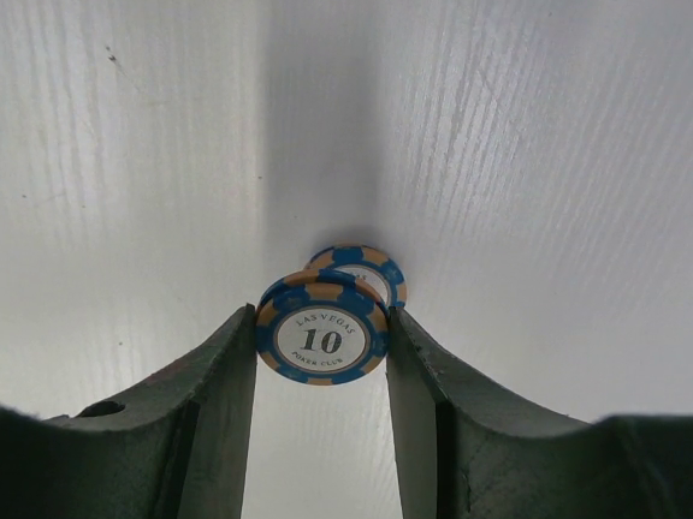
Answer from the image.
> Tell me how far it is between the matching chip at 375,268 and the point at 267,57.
79mm.
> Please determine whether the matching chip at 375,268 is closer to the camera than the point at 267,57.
Nope.
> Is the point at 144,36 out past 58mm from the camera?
Yep.
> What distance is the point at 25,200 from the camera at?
164mm.
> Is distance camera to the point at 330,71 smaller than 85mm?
Nope.
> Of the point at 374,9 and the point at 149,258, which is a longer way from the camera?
The point at 149,258.
